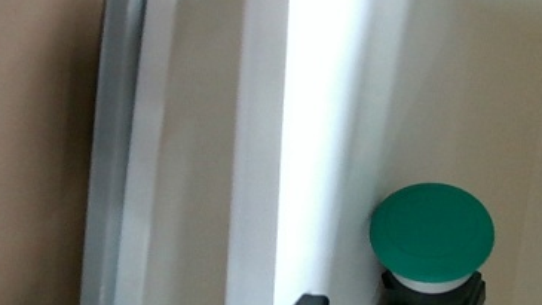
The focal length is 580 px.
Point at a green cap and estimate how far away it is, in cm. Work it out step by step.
Position in the image: (429, 229)
Endpoints: (370, 232), (493, 232)
Apparent span = 493 - 370 = 123 px
True span: about 4.1 cm
Depth = focal length * true span / apparent span = 580 * 4.1 / 123 = 19.3 cm
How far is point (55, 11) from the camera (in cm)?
17.1
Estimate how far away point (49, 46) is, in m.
0.171
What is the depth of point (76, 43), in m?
0.179
